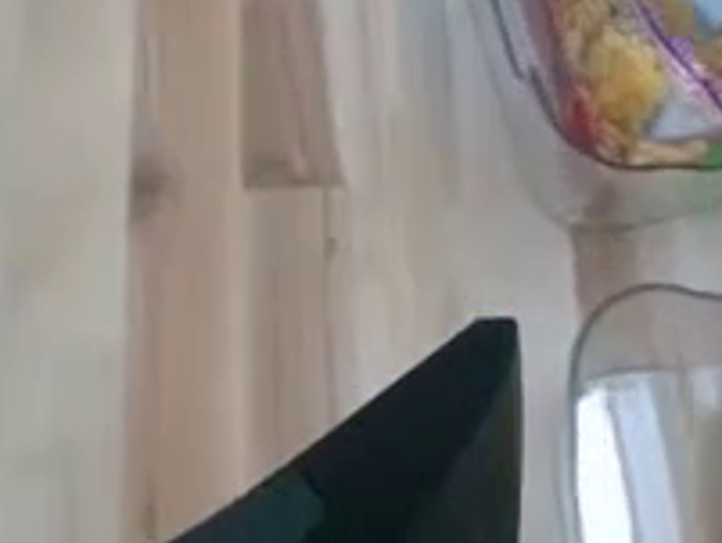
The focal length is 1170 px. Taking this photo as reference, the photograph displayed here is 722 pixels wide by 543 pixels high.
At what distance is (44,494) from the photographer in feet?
1.496

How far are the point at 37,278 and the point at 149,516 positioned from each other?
0.329ft

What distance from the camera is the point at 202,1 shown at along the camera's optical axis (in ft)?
1.665

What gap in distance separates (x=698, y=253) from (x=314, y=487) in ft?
1.415

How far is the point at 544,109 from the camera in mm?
495

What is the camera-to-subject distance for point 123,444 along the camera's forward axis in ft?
1.510

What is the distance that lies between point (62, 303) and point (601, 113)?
0.727 feet

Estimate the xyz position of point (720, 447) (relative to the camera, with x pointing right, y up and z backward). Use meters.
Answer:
(0.145, -0.072, -0.458)

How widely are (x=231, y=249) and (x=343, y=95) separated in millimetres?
80

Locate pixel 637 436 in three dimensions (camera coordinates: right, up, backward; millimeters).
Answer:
(111, -66, -459)

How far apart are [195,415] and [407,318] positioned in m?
0.087

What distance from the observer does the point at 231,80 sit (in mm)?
498

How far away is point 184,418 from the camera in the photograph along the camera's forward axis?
46.3 cm

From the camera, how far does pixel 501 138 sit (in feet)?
1.615

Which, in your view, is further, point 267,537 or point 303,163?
point 303,163

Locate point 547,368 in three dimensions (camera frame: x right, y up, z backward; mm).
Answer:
(76, -39, -468)

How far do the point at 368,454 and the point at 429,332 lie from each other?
39.5 cm

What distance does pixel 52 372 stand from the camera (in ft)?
1.532

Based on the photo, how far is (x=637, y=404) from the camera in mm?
463
